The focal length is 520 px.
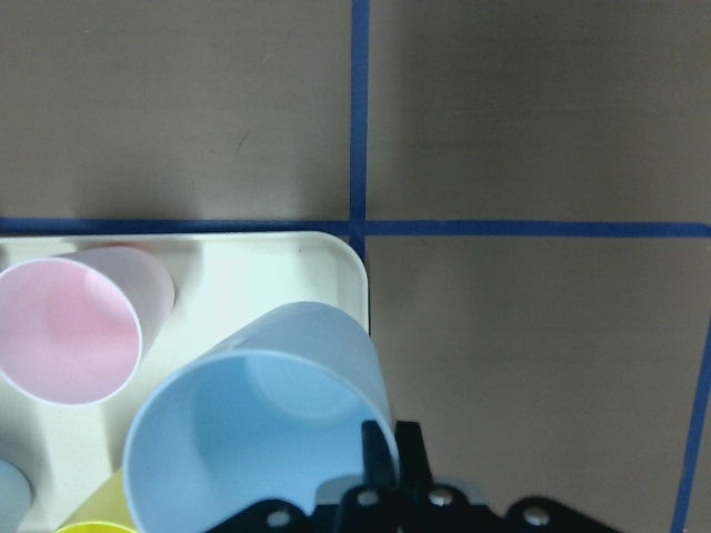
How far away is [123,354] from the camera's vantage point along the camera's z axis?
29.6 cm

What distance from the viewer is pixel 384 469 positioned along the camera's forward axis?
12.8 cm

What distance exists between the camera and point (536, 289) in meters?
0.333

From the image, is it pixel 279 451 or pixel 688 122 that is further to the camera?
pixel 688 122

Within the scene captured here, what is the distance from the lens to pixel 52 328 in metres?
0.286

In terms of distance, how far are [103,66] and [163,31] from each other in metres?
0.040

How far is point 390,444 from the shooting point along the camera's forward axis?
0.450 ft

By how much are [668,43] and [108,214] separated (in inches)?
13.70

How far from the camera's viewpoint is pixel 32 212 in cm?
31.5

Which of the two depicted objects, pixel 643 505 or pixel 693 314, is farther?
pixel 643 505

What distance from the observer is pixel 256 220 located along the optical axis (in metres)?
0.319

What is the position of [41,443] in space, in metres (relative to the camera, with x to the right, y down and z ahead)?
(-0.215, 0.119, 0.349)

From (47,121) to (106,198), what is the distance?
5.4 cm

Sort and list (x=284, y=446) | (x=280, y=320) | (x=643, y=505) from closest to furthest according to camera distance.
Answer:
(x=280, y=320) < (x=284, y=446) < (x=643, y=505)

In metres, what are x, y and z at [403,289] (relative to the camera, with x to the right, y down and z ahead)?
(0.029, 0.013, 0.331)

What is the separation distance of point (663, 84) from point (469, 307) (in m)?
0.175

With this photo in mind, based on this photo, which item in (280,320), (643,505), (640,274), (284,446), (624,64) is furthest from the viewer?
(643,505)

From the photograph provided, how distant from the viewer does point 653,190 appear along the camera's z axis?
0.319 m

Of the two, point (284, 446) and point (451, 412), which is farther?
point (451, 412)

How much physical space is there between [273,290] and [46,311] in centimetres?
12.7

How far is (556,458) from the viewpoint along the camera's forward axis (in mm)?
363

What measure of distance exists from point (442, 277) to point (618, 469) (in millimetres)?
193

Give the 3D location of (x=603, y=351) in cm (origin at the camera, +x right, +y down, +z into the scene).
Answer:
(16.4, 5.5, 34.4)
